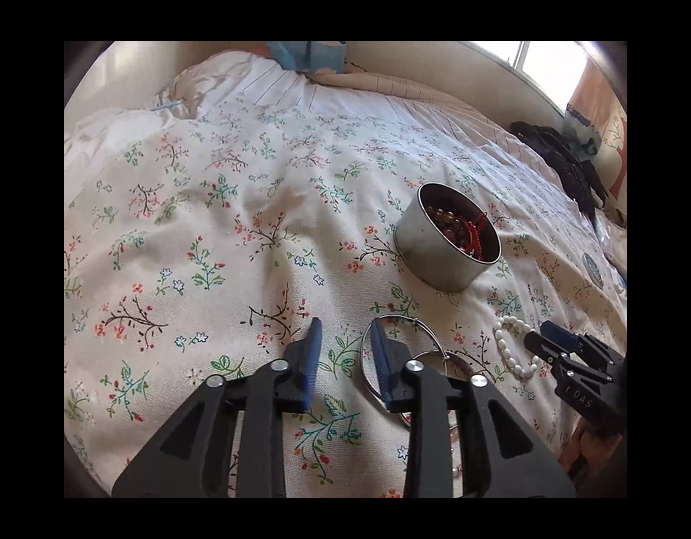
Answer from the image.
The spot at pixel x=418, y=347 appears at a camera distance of 6 inches.
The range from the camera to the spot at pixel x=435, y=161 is 12 inches.
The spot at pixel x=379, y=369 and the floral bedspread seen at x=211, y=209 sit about 8 inches from each other.
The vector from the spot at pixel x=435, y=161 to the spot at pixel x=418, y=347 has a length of 12 inches.
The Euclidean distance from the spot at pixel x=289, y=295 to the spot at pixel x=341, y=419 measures 3 inches.
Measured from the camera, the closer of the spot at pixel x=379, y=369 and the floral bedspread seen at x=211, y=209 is the spot at pixel x=379, y=369.
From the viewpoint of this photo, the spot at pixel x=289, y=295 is 6 inches away.
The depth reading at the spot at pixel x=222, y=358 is 4 inches.
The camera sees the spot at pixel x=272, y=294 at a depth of 6 inches.
